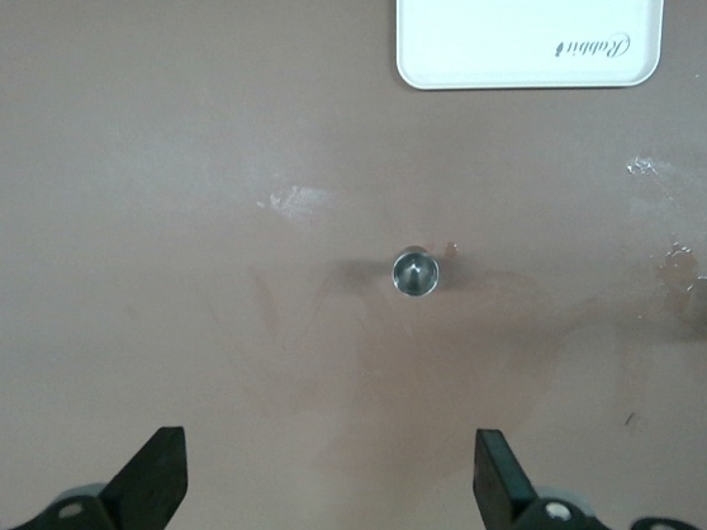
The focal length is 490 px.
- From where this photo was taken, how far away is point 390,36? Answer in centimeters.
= 59.1
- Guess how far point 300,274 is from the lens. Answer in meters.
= 0.634
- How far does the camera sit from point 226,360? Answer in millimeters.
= 654
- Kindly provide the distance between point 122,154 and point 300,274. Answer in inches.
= 10.8
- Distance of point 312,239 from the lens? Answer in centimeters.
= 62.7
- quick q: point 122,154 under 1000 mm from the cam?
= Yes.
